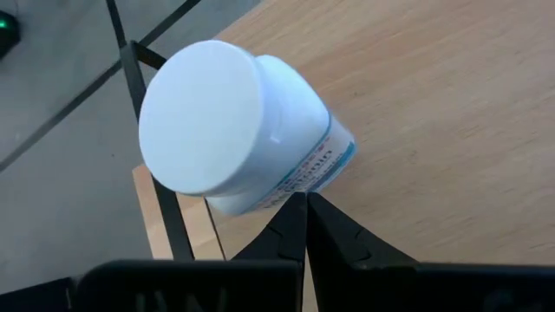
which farther the spot at column 138, row 252 vs the white bottle at pixel column 238, row 130 ... the spot at column 138, row 252
distance camera to the spot at column 224, row 116 ... 0.07 m
the spot at column 138, row 252–the white bottle at pixel column 238, row 130 distance ... 1.37 m
the spot at column 404, row 44/the spot at column 89, row 147 closer to camera ... the spot at column 404, row 44
which farther the spot at column 188, row 159 vs the spot at column 40, row 161 ... the spot at column 40, row 161
distance from camera to the spot at column 55, row 58 ... 1.70 m
